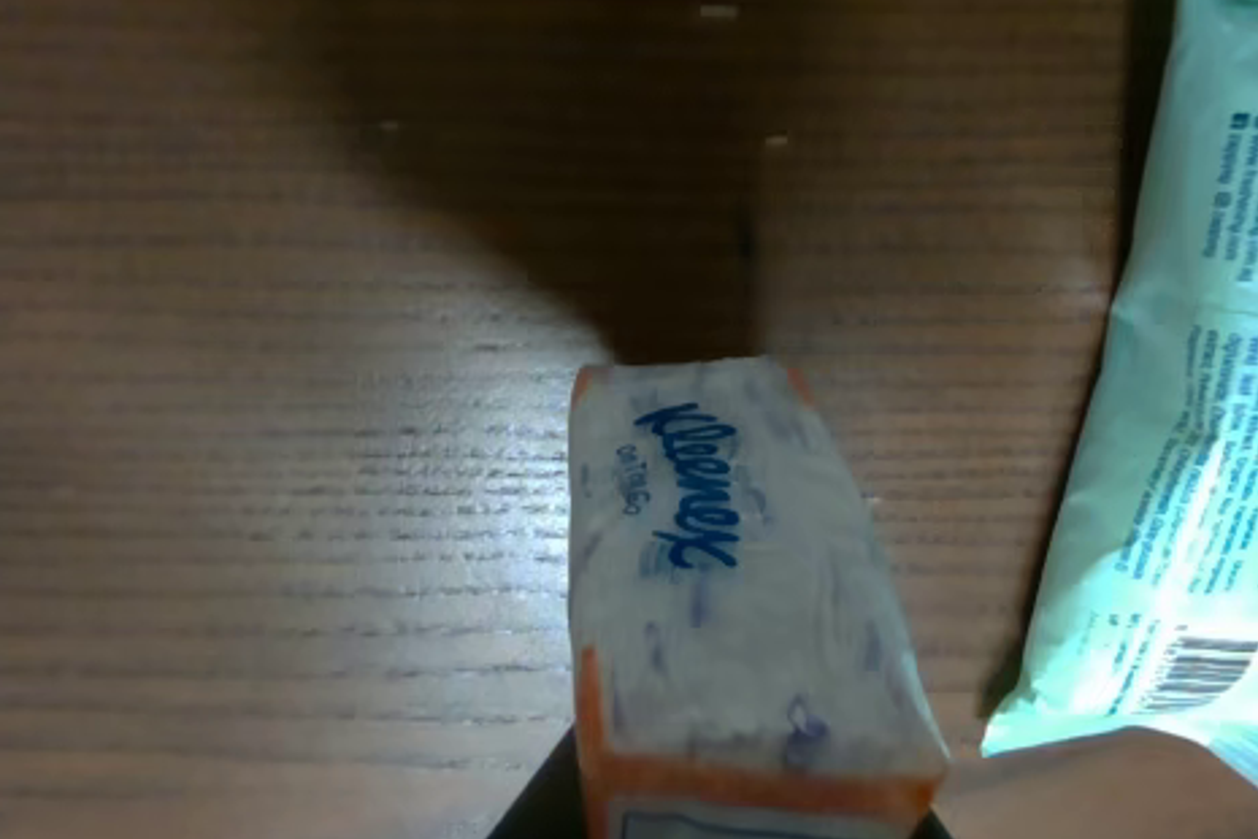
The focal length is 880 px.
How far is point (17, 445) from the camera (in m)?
0.13
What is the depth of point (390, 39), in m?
0.11
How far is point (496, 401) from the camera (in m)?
0.13
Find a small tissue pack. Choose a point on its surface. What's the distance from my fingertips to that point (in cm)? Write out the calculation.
Where the fingertips would meet: pixel (697, 733), depth ≈ 9.5 cm
Small tissue pack: pixel (739, 572), depth ≈ 6.8 cm
Forward = object depth − fingertip depth = 6.8 − 9.5 = -2.7 cm
Right of the fingertips ≈ 0.4 cm
Down from the fingertips ≈ -2.2 cm
Distance = √(forward² + right² + down²) = √((-2.7)² + 0.4² + (-2.2)²) = 3.5 cm
